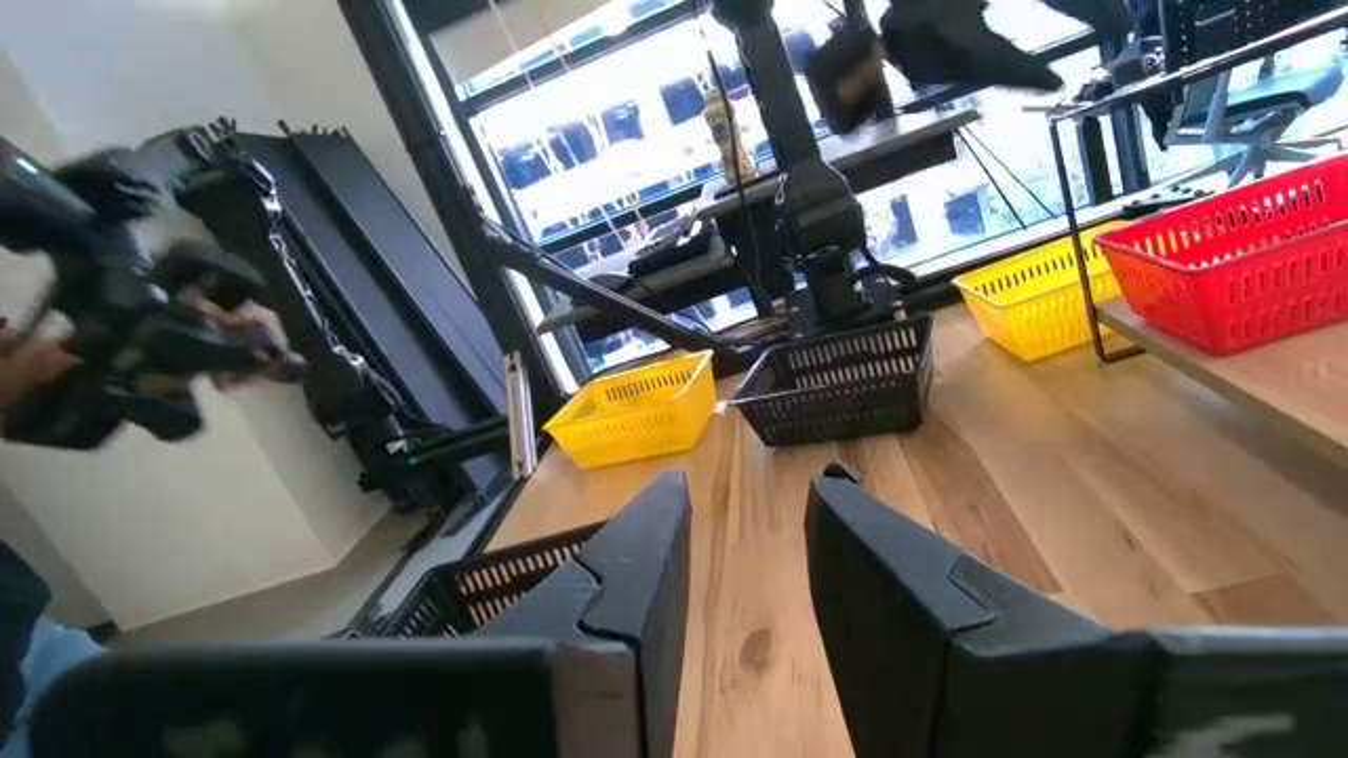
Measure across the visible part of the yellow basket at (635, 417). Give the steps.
True size ≈ 15.9 cm
Edge pixels: (553, 437), (714, 395)
Size in pixels = √((714 - 553)² + (437 - 395)²) = 166 px
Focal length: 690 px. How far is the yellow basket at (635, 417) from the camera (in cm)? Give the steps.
Distance from the camera = focal length × true size / size in pixels = 690 × 15.9 / 166 = 66.1 cm
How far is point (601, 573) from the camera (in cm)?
7.0
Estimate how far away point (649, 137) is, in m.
3.192
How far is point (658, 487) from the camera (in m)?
0.098
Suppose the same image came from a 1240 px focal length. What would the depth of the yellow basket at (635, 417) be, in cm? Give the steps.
Distance from the camera = focal length × true size / size in pixels = 1240 × 15.9 / 166 = 118.8 cm
